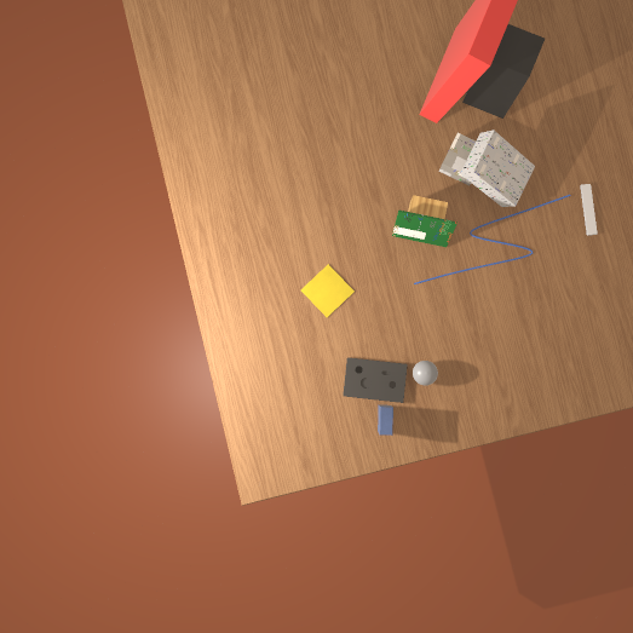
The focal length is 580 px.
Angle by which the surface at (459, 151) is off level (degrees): 0
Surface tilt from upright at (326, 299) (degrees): 90
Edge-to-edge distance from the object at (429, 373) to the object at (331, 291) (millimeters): 166
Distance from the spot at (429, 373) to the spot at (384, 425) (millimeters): 116
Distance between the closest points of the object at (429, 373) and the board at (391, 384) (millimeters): 11
